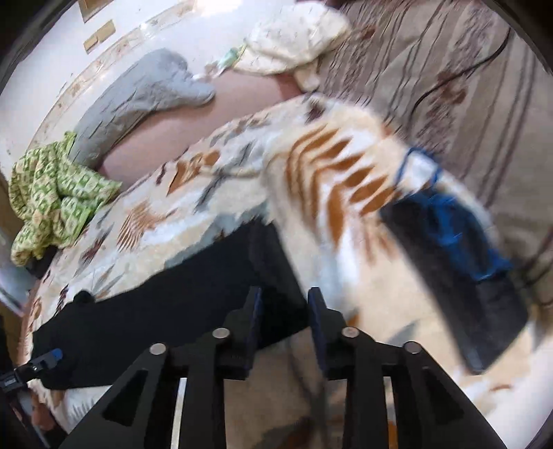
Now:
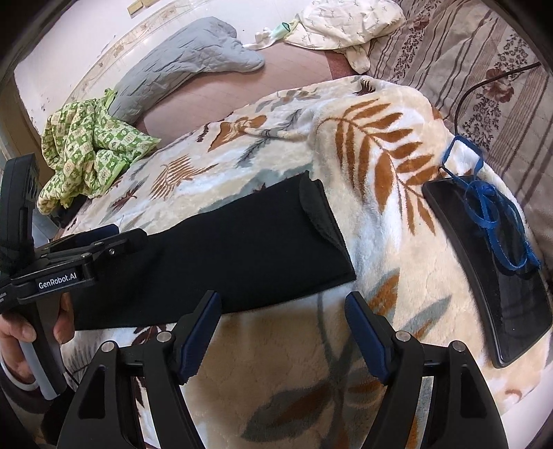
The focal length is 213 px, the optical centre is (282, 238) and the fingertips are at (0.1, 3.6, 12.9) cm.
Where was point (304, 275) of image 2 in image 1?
[269, 327]
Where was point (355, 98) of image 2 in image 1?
[303, 128]
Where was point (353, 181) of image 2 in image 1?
[307, 222]
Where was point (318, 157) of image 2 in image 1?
[272, 195]
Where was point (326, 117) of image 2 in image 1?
[275, 154]
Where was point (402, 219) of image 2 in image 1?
[360, 253]
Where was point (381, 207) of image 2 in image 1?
[337, 247]
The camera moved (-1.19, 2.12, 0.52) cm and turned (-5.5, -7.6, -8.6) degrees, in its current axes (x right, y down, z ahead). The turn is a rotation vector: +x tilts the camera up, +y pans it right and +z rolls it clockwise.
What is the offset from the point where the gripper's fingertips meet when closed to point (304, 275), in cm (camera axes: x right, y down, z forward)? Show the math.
In image 1: (269, 327)
Lens distortion: too large to triangulate
Depth ≈ 13.0 cm
Right of the camera = (x - centre x) · depth / focal length = (304 - 282) · 13.0 / 213 = 1.3 cm
Down from the camera = (y - centre y) · depth / focal length = (275 - 238) · 13.0 / 213 = 2.3 cm
Offset = (right, down, depth) - fingertips = (1.3, 2.3, 13.0) - (0.1, 3.6, 12.9) = (1.2, -1.3, 0.1) cm
Between the fingers? maybe
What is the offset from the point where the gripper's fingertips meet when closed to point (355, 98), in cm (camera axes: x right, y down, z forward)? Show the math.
In image 1: (303, 128)
Lens distortion: too large to triangulate
Depth ≈ 18.6 cm
Right of the camera ≈ 8.0 cm
Down from the camera ≈ -15.2 cm
Offset = (right, down, depth) - fingertips = (8.0, -15.2, 18.6) - (0.1, 3.6, 12.9) = (7.9, -18.8, 5.7) cm
Between the fingers? no
